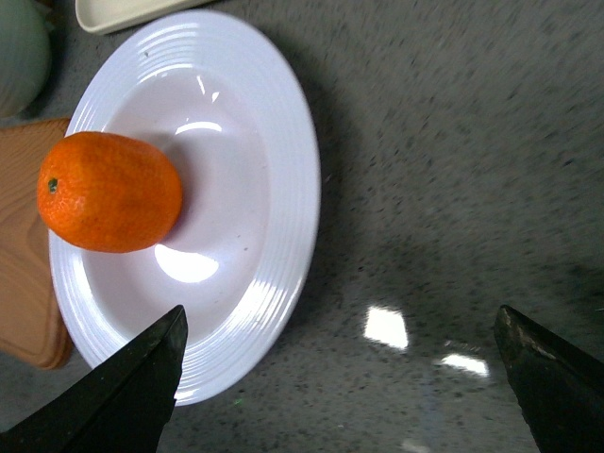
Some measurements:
If this photo were flipped horizontally, which side would the orange seen at 109,189 be on, right or left?
A: right
B: left
A
Would taping a card over the right half of the image leave the plate seen at 198,85 mostly uncovered?
A: no
B: yes
B
